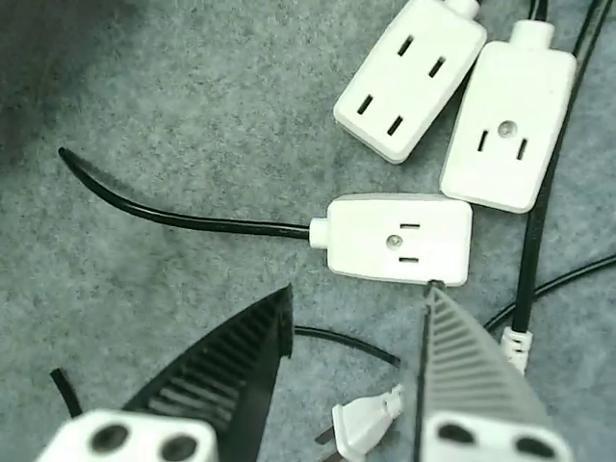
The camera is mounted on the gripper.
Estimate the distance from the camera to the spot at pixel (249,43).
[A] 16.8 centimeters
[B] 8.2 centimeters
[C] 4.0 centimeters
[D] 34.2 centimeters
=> A
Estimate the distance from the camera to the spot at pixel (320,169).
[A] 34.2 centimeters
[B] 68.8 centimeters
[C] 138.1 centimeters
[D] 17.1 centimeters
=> D
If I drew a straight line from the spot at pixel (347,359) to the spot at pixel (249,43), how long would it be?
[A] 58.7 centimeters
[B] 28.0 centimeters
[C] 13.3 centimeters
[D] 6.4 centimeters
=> C
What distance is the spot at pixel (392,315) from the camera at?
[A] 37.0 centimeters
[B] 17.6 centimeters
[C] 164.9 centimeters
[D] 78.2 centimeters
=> B
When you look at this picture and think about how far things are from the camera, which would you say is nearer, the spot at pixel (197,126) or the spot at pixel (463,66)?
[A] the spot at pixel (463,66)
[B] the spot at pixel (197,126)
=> A
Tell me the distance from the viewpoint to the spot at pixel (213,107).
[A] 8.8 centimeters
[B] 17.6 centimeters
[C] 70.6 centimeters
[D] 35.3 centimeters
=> B
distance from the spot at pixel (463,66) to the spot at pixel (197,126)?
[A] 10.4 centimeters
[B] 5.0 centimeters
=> A
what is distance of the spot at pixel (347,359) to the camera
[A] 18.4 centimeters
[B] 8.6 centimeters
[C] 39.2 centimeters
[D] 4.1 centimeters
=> A
